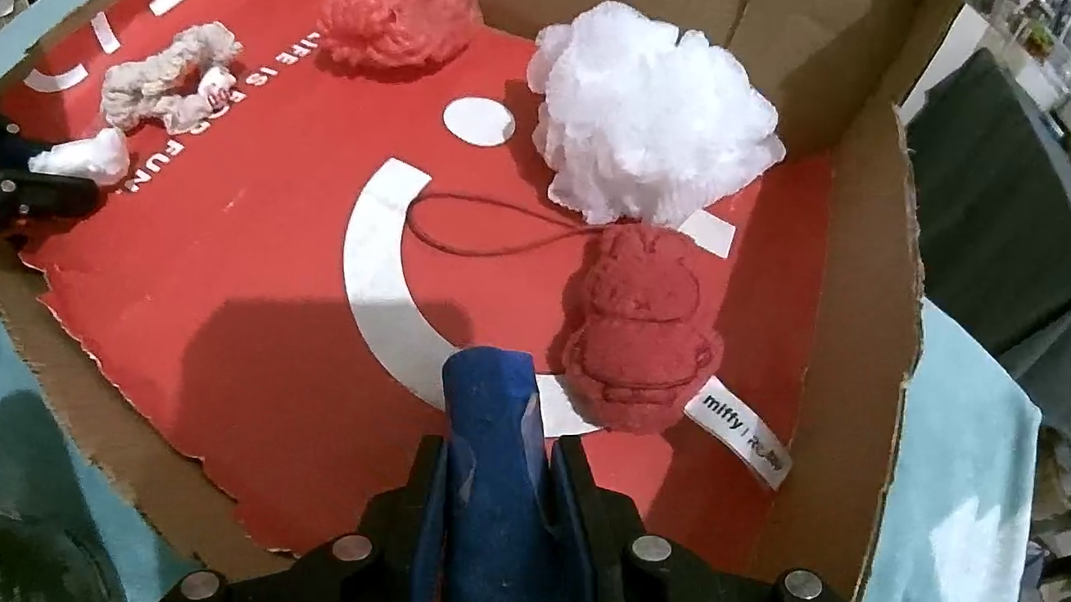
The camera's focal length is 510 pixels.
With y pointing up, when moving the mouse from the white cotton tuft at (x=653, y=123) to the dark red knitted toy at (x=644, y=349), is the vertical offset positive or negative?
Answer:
Negative.
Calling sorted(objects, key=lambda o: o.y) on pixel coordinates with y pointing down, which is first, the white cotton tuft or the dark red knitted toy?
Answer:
The white cotton tuft.
